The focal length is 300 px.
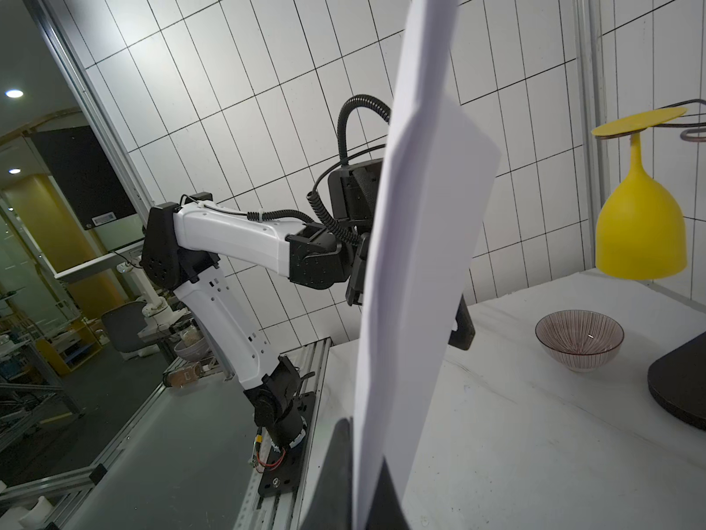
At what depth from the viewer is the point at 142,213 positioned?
28.26 inches

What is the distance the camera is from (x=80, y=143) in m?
0.69

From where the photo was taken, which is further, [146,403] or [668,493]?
[146,403]

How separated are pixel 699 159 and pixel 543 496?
0.55 m

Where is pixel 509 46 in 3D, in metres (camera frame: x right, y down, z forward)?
(0.332, -0.430, 0.624)

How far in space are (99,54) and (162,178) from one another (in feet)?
0.83

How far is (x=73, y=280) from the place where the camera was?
0.83m

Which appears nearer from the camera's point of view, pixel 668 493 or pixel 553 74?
pixel 668 493

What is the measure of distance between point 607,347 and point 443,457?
0.30 meters

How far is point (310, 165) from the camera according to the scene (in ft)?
2.28

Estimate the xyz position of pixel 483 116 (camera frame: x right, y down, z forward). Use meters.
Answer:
(0.294, -0.311, 0.666)

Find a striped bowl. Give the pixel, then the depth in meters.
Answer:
(579, 339), 0.511 meters

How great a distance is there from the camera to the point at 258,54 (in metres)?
0.63

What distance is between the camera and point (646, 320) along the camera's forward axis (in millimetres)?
528

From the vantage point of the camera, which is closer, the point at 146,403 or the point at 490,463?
the point at 490,463

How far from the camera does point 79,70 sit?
63.0 cm

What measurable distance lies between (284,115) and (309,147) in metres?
0.08

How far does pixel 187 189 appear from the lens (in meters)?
0.71
